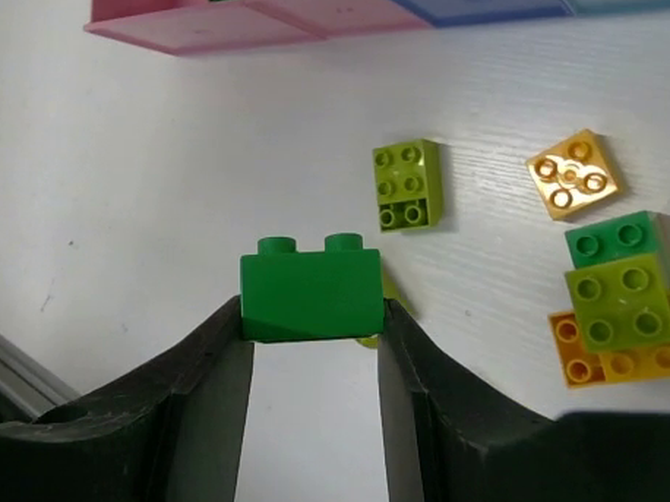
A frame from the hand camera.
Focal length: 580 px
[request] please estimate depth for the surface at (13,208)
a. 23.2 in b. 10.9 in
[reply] a
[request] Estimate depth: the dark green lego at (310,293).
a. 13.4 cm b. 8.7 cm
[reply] a
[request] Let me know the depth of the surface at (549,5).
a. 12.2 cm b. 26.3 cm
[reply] b
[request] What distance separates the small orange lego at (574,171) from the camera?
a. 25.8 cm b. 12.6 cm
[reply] a
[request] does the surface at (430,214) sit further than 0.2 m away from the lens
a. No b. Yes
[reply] b
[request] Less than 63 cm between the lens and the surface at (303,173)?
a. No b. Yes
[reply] b
